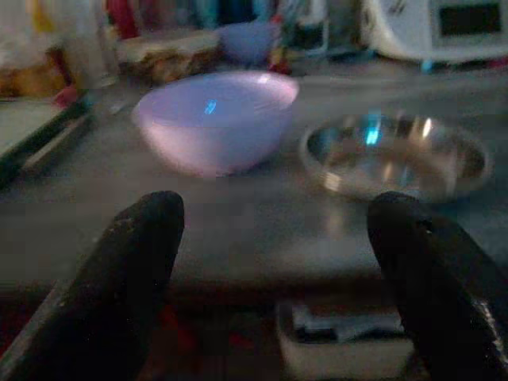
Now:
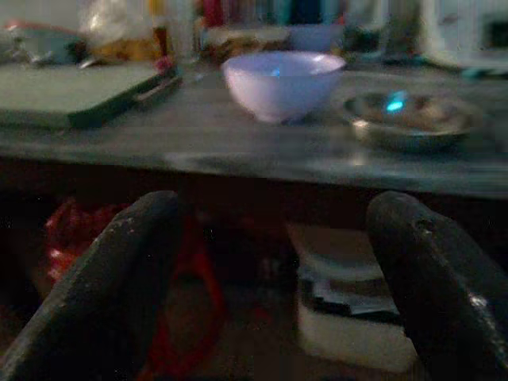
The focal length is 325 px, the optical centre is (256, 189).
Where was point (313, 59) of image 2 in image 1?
[258, 81]
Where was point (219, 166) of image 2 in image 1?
hidden
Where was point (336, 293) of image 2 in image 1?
[319, 318]
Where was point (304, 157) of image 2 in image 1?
[269, 240]
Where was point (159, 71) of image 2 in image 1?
[58, 110]
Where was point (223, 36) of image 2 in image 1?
[140, 52]
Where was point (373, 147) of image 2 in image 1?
[356, 203]
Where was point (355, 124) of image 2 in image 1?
[330, 181]
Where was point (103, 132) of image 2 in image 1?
out of view
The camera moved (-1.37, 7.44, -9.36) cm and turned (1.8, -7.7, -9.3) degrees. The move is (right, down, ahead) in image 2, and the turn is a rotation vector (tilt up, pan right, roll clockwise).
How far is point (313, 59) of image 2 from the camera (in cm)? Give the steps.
Match in image 1: (258, 81)
Lens distortion: small
With the camera's turn undone = (258, 81) rotated by (-1.8, 7.7, 9.3) degrees = (318, 96)
Parallax in y = 96 - 59 = 37 px
Pixels from centre = 96 - 189 = -93 px
Depth = (focal length * move down - pixels from centre * move ahead) / parallax = (325 * 7.44 - (-93) * (-9.36)) / 37 = (2418 - 870.48) / 37 = 1547.52 / 37 = 41.8 cm
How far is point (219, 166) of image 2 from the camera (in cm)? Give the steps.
Match in image 1: hidden, so can't triangulate
Depth by eye ≈ 30.6 cm
